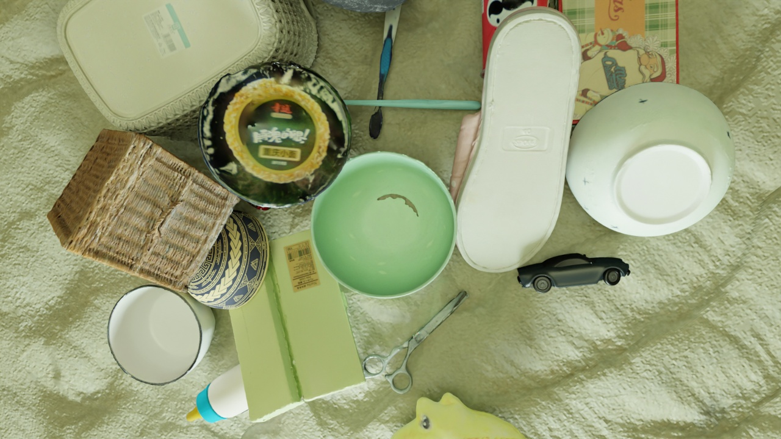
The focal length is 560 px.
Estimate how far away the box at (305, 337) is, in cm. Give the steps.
Endpoints: (273, 239), (314, 399)
Physical span ≈ 18.0 cm
Span in pixels = √((314 − 273)² + (399 − 239)²) = 165 px
Depth = focal length × physical span ÷ span in pixels = 560 × 18.0 ÷ 165 = 61.1 cm
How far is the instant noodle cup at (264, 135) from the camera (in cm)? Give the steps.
Endpoints: (197, 135), (351, 135)
Physical span ≈ 15.4 cm
Span in pixels = 351 − 197 = 154 px
Depth = focal length × physical span ÷ span in pixels = 560 × 15.4 ÷ 154 = 56.0 cm
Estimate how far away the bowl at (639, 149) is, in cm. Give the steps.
Endpoints: (566, 159), (735, 159)
Physical span ≈ 15.9 cm
Span in pixels = 735 − 566 = 169 px
Depth = focal length × physical span ÷ span in pixels = 560 × 15.9 ÷ 169 = 52.7 cm
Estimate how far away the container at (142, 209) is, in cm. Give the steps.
Endpoints: (75, 172), (206, 256)
Physical span ≈ 15.8 cm
Span in pixels = √((206 − 75)² + (256 − 172)²) = 156 px
Depth = focal length × physical span ÷ span in pixels = 560 × 15.8 ÷ 156 = 56.7 cm
